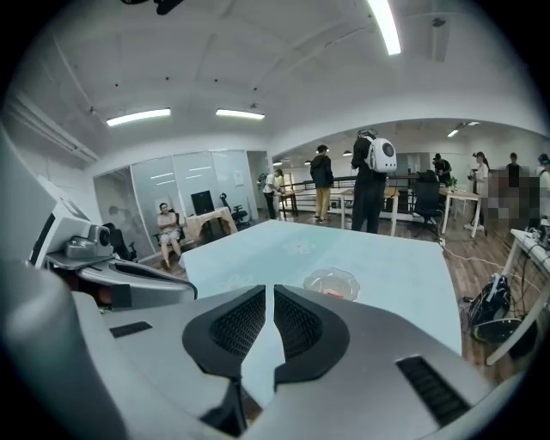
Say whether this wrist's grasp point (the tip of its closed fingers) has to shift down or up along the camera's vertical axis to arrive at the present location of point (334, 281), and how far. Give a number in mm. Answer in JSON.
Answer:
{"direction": "down", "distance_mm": 137}

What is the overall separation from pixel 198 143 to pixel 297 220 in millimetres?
3226

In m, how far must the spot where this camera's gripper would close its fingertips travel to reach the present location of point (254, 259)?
0.49

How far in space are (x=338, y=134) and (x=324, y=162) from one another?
111.4 cm

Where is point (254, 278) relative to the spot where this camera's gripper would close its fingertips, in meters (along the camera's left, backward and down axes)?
(0.068, -0.349, 0.166)

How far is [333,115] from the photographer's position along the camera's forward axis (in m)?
2.46

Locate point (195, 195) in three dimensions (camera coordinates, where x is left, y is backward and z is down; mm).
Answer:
(1615, -2387, -483)

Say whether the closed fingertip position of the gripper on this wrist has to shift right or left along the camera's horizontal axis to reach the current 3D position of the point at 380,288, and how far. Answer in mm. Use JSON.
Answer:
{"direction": "right", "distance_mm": 313}

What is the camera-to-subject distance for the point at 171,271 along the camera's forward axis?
5.758ft

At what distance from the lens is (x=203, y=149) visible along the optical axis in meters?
2.86

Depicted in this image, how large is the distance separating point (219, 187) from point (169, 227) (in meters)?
1.63

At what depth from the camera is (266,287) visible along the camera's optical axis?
15.79 inches

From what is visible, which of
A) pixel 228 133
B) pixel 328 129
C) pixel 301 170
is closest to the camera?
pixel 328 129

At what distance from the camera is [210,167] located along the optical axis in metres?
3.08

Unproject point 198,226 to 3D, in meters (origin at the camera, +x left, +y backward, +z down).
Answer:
(1.500, -2.324, 0.142)

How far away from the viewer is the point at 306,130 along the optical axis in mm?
3098

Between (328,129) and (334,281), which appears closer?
(334,281)

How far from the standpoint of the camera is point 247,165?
3757 mm

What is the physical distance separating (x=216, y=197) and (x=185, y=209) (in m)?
0.86

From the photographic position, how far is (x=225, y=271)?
0.51 meters

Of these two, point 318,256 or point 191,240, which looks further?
point 191,240

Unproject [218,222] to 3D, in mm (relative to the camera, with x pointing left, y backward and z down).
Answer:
(1314, -2900, 69)

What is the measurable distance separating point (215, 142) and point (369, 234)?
12.653 feet

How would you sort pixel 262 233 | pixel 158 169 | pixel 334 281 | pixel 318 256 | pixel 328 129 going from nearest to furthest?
pixel 334 281
pixel 318 256
pixel 262 233
pixel 158 169
pixel 328 129

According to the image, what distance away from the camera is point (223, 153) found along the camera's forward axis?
10.573 ft

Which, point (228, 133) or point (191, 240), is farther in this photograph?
point (228, 133)

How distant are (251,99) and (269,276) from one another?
13.253ft
